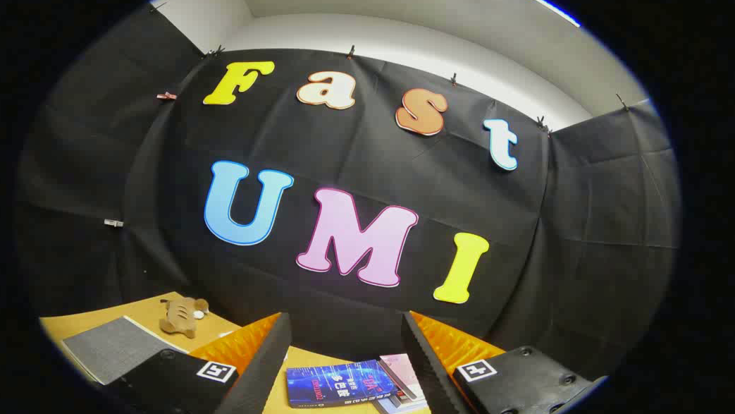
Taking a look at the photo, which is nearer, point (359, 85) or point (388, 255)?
point (388, 255)

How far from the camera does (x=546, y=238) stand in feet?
2.518

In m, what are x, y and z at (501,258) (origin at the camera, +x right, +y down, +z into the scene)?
(0.537, 0.222, 0.789)

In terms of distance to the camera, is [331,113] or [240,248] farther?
[331,113]

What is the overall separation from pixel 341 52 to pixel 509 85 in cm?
93.1

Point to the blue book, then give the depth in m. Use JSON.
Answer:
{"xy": [341, 384], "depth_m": 0.406}

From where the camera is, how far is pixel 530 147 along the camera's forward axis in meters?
0.857

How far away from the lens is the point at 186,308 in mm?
515

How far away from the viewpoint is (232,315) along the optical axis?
0.702 meters

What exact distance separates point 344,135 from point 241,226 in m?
0.534

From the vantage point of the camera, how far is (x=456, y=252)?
780 millimetres

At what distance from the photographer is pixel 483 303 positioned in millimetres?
766

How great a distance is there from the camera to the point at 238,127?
2.608 ft

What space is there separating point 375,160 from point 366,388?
0.805 meters

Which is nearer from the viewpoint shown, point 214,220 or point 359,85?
point 214,220

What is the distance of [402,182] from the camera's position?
800mm

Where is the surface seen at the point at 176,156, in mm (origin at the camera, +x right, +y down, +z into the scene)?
(-858, -288, 764)

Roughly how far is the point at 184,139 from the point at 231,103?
29.3 centimetres
